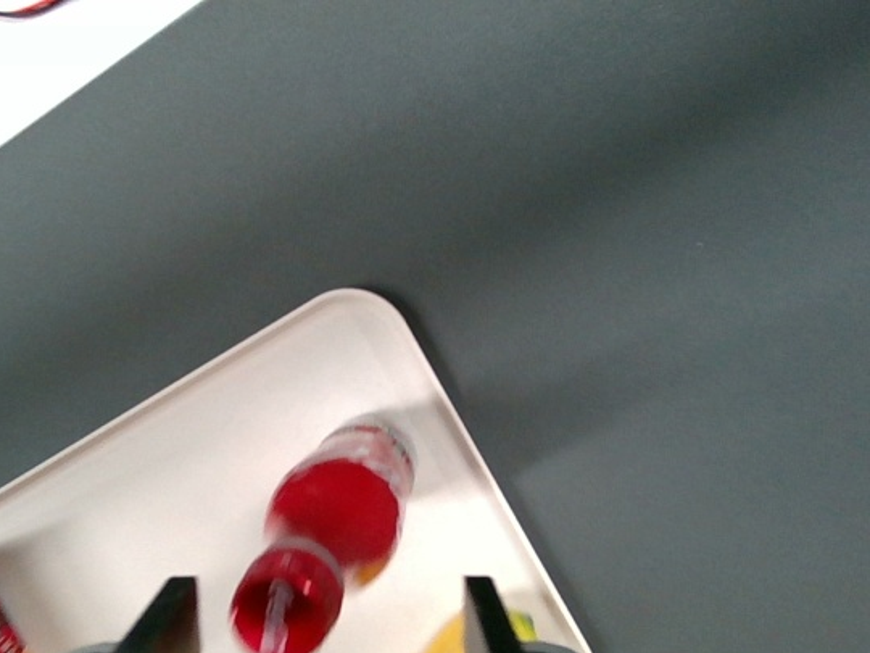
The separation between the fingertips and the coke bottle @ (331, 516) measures 2.0 inches.
